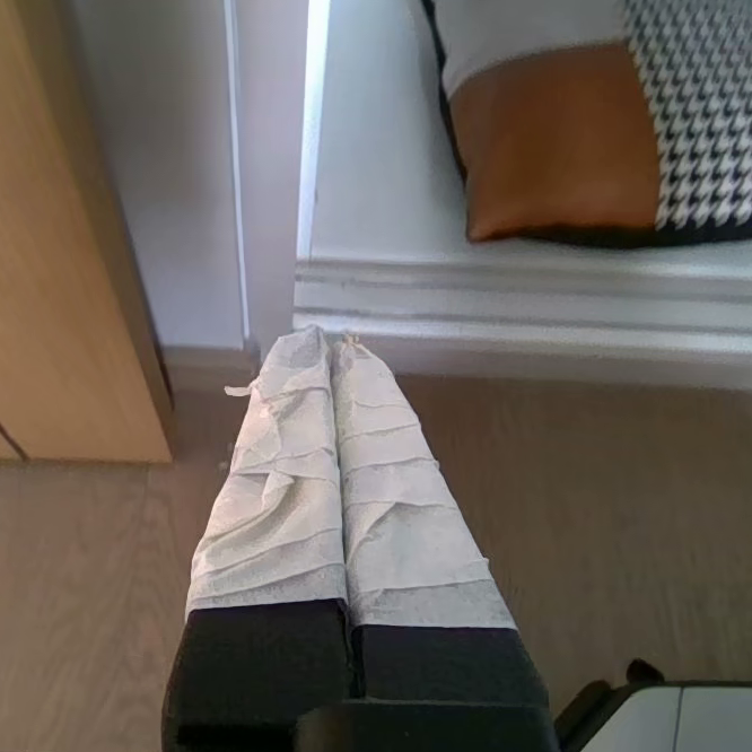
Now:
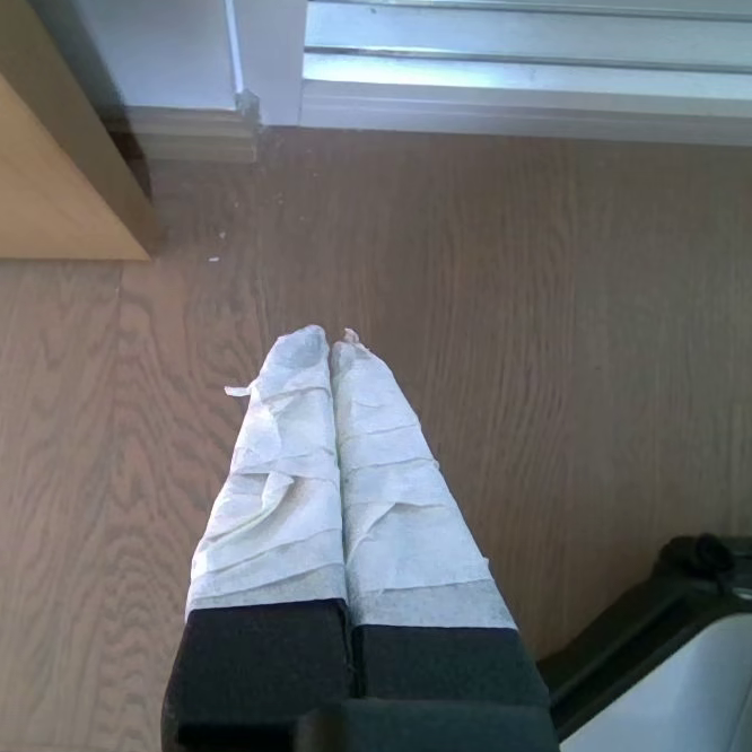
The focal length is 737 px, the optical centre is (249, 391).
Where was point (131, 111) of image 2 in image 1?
[165, 349]
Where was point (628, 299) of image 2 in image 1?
[562, 499]
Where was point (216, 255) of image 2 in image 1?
[224, 462]
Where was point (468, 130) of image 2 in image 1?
[420, 371]
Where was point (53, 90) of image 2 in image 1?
[128, 302]
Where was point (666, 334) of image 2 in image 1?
[598, 527]
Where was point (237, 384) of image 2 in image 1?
hidden
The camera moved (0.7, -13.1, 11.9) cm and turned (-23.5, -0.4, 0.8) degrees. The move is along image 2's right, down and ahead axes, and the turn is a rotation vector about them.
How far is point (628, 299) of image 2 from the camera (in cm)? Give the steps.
In image 1: (562, 499)
Lens distortion: small
Corrected for the turn = (562, 499) rotated by (23.5, 0.4, -0.8) degrees = (576, 186)
Shift in y = 186 - 299 = -113 px
Pixels from centre = 186 - 391 = -205 px
Depth = (focal length × move down - pixels from centre × move ahead) / shift = (737 × (-13.1) - (-205) × 11.9) / (-113) = (-9654.7 - (-2439.5)) / (-113) = -7215.2 / (-113) = 63.9 cm
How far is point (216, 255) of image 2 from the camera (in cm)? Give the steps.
In image 1: (224, 462)
Lens distortion: small
Corrected for the turn = (224, 462) rotated by (23.5, 0.4, -0.8) degrees = (227, 152)
Shift in y = 152 - 255 = -103 px
Pixels from centre = 152 - 391 = -239 px
Depth = (focal length × move down - pixels from centre × move ahead) / shift = (737 × (-13.1) - (-239) × 11.9) / (-103) = (-9654.7 - (-2844.1)) / (-103) = -6810.6 / (-103) = 66.1 cm
